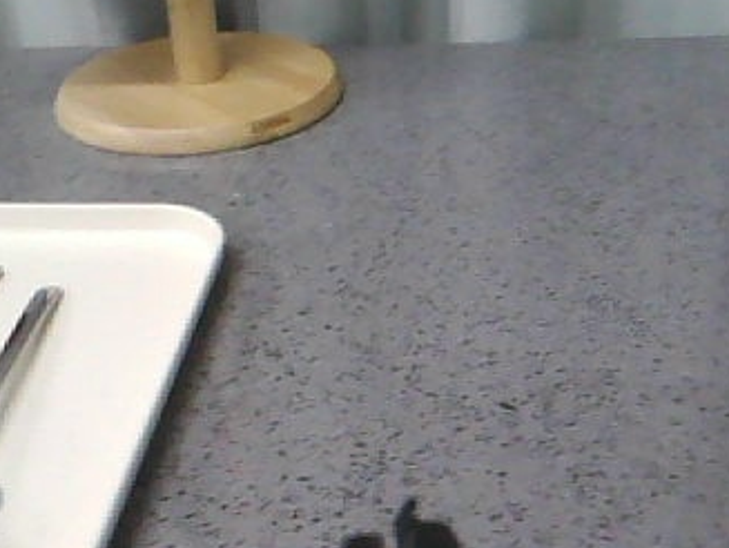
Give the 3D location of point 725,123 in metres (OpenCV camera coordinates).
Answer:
(0.176, -0.073, 0.539)

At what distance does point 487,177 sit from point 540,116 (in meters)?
0.07

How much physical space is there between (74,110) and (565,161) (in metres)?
0.24

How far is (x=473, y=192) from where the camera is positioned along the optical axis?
486 millimetres

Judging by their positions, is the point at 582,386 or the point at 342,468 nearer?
the point at 342,468

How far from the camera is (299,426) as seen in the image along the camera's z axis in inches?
13.75

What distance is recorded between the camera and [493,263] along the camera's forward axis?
432mm

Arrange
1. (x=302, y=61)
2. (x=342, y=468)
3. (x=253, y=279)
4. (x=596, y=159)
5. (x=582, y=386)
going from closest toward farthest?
(x=342, y=468)
(x=582, y=386)
(x=253, y=279)
(x=596, y=159)
(x=302, y=61)

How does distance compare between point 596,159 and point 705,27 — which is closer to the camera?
point 596,159

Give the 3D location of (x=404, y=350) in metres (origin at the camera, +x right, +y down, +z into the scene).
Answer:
(0.014, 0.027, 0.383)

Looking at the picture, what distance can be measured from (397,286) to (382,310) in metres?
0.02

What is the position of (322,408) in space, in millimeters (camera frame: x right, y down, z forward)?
(-14, 44, 357)

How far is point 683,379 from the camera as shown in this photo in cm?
36.1

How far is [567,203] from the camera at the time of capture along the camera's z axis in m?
0.47

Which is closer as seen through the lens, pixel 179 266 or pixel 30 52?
pixel 179 266

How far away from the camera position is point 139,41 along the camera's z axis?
680mm

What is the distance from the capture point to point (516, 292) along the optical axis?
1.351ft

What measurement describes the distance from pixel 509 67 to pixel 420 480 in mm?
346

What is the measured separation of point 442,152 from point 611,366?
184mm

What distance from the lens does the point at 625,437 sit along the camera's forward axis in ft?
1.11

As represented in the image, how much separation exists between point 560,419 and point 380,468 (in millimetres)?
61

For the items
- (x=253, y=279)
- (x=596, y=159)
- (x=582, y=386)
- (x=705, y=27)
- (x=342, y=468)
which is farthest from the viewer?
(x=705, y=27)

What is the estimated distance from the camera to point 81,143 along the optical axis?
0.55 meters
